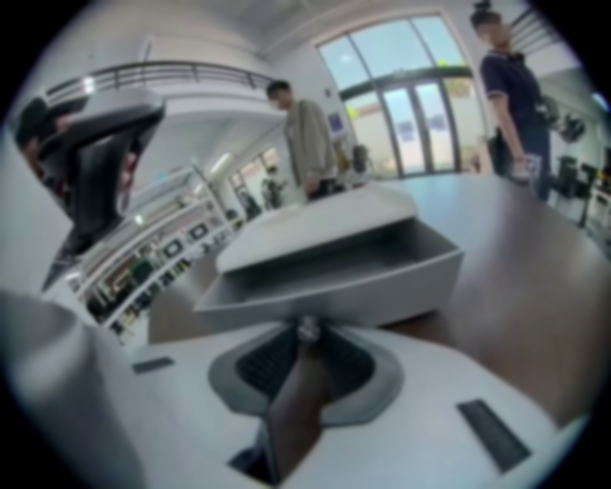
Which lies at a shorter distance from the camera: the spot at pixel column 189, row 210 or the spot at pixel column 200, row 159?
The spot at pixel column 189, row 210.
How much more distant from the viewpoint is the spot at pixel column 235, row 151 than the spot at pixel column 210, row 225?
The spot at pixel column 235, row 151 sits 209 cm further back.
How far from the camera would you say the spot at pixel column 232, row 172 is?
503 cm, roughly.
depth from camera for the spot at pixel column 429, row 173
Estimated at 285 cm.
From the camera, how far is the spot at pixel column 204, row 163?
That's 308 cm.
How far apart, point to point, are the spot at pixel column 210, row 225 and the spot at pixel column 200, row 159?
Best guess: 274 cm.
